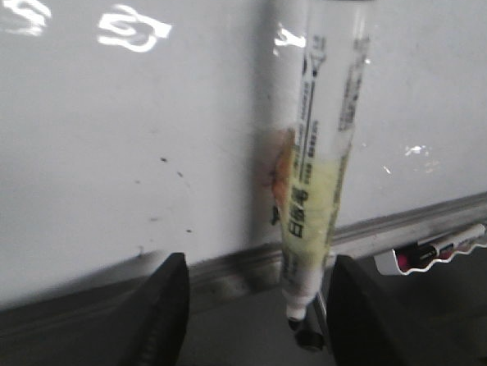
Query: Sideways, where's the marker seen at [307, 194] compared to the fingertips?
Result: Maybe 16 mm right.
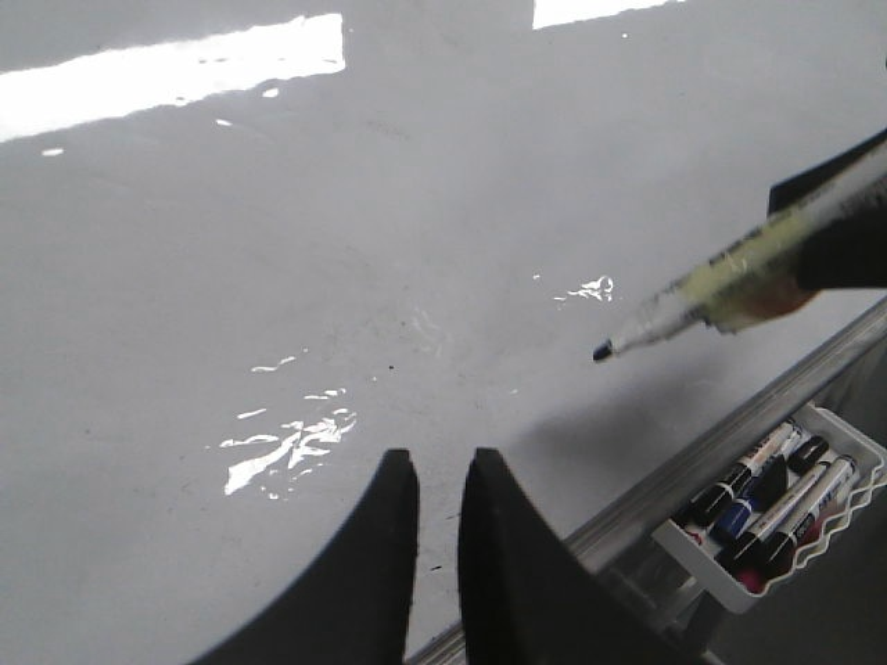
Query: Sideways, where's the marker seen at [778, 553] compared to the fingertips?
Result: Maybe 233 mm right.
